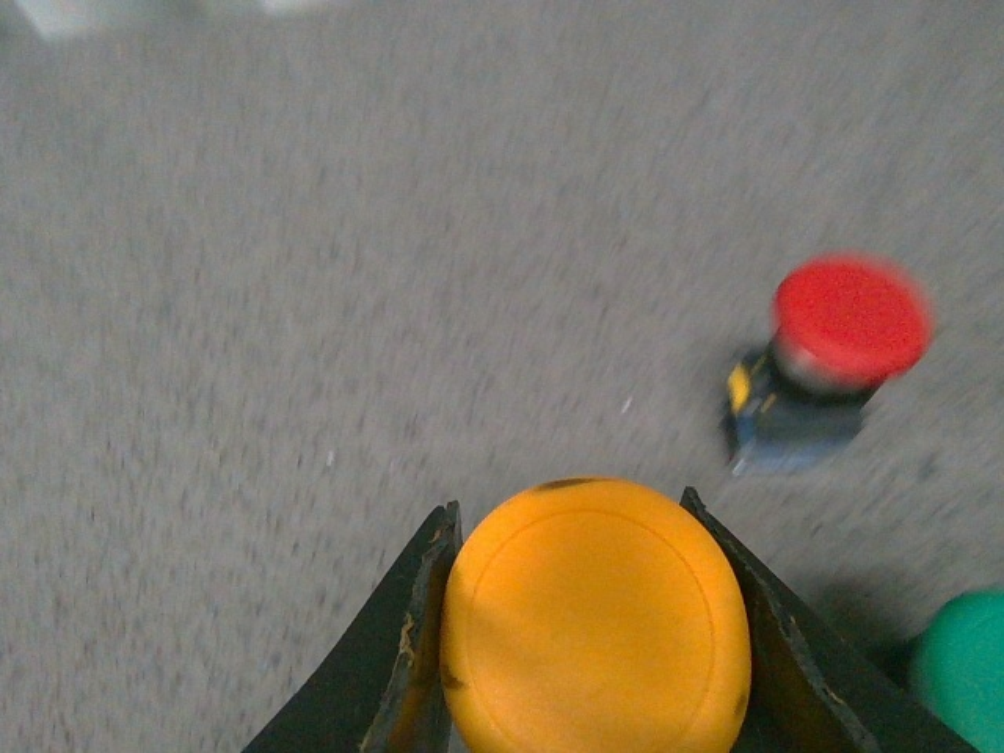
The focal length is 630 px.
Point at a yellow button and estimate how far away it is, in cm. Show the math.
Pixel: (598, 634)
Edge pixels: (443, 615), (744, 615)
Size in pixels = 744 - 443 = 301 px
Physical size: about 3.6 cm
Depth = focal length * physical size / size in pixels = 630 * 3.6 / 301 = 7.5 cm
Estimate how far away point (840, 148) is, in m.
0.299
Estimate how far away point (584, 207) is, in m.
0.293
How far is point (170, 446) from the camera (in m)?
0.245
